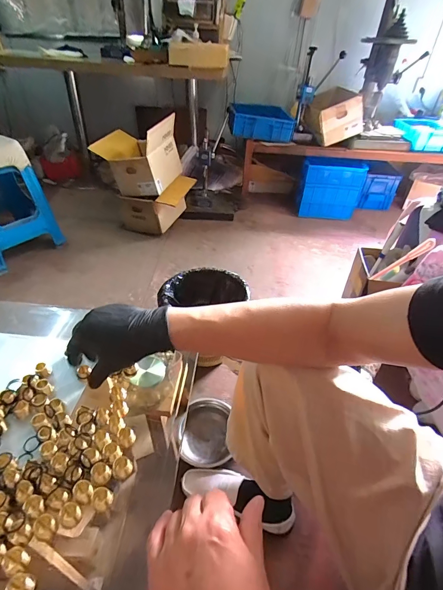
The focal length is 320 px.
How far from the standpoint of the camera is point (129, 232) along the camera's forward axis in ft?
5.940

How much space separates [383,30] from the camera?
1.983m

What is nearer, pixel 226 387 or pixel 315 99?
pixel 226 387

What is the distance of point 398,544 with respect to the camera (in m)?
0.402

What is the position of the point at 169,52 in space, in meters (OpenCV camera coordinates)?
(-0.262, -1.216, 1.613)

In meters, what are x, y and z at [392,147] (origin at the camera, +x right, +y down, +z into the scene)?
(0.987, -0.853, 1.864)

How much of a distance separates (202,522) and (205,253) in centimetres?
143.4

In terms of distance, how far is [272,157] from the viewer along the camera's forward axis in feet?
6.750

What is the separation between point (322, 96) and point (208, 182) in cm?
81.3

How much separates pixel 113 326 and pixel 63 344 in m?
0.156

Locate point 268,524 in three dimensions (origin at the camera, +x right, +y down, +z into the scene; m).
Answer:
(0.100, 0.492, 0.689)

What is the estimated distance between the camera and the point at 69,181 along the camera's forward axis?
234.0 centimetres

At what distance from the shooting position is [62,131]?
2.311m

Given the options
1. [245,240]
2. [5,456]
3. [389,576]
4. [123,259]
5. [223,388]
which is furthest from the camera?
[245,240]

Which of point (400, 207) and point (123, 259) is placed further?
point (400, 207)

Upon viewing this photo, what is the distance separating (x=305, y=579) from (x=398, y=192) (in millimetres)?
2211

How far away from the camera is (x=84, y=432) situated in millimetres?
379

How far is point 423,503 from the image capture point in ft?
1.279

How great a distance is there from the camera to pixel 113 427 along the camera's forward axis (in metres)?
0.393

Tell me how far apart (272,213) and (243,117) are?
22.76 inches

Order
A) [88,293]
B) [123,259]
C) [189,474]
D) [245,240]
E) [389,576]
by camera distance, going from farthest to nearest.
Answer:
[245,240] > [123,259] > [88,293] > [189,474] > [389,576]

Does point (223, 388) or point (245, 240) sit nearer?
point (223, 388)

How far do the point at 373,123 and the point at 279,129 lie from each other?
610 millimetres
